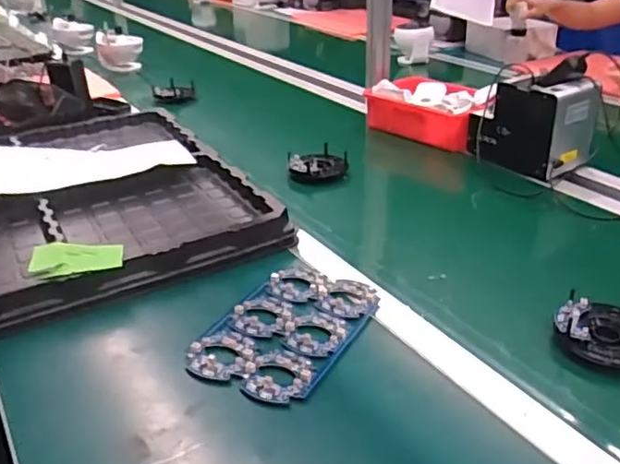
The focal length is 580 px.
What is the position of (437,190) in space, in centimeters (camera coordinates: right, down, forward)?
(26.0, -8.5, 116.0)

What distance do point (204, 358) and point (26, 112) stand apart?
84.9 centimetres

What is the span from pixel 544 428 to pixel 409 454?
0.117 meters

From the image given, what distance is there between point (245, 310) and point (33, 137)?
2.169 ft

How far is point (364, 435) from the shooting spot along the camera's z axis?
19.53 inches

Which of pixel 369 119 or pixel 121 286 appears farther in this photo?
pixel 369 119

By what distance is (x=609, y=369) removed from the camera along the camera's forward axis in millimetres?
547

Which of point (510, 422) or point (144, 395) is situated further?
point (144, 395)

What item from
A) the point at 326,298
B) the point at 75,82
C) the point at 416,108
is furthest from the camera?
the point at 75,82

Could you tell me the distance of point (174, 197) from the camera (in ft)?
2.896

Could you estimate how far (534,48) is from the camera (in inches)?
68.76

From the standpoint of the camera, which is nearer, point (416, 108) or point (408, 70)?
point (416, 108)

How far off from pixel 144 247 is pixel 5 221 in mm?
226

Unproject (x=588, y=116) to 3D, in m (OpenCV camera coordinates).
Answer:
(0.456, -0.190, 0.915)

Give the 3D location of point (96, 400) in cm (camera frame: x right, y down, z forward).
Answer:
(-23.7, 18.8, 66.7)

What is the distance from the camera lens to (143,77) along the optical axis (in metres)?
1.772

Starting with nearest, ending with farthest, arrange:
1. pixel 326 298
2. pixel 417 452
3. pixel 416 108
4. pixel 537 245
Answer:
pixel 417 452 < pixel 326 298 < pixel 537 245 < pixel 416 108

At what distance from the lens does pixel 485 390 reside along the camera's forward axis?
52.4 cm

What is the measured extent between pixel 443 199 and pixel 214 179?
48.7 cm

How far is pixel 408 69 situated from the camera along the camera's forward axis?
1.762 meters

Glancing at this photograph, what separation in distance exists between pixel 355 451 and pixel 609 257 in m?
0.673

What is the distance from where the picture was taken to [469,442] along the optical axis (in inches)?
18.46

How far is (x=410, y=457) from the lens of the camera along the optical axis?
1.560ft
